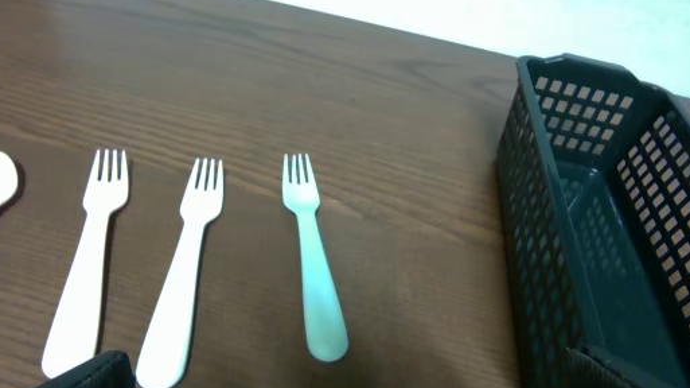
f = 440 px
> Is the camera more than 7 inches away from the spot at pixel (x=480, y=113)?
Yes.
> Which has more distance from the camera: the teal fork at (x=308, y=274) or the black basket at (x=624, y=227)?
The black basket.
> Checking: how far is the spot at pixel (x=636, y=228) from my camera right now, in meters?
~0.321 meters.
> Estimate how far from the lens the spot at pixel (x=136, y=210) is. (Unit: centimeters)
~28.9 centimeters.
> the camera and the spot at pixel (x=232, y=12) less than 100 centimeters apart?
Yes.
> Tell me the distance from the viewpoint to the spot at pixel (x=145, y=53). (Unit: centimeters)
~44.0 centimeters.
